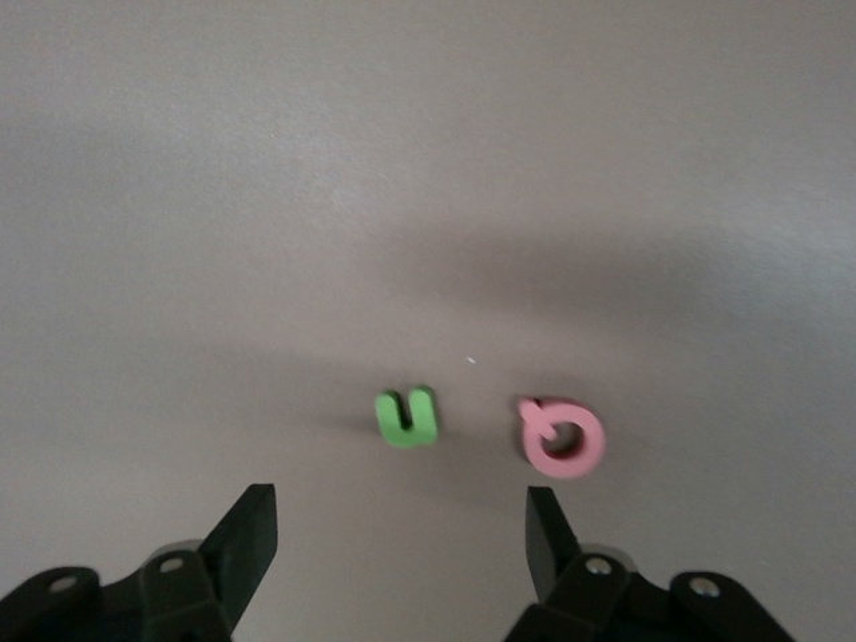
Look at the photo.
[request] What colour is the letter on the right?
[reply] Pink
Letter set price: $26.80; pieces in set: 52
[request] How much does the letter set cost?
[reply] $26.80
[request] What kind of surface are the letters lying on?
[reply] They are lying on a plain, smooth-looking greyish surface with a slight sheen.
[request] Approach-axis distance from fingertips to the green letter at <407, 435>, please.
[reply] 5.6 centimetres.
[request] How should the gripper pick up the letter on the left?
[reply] Close the jaws gently on its outer sides, keeping the fingertips just above the surface.
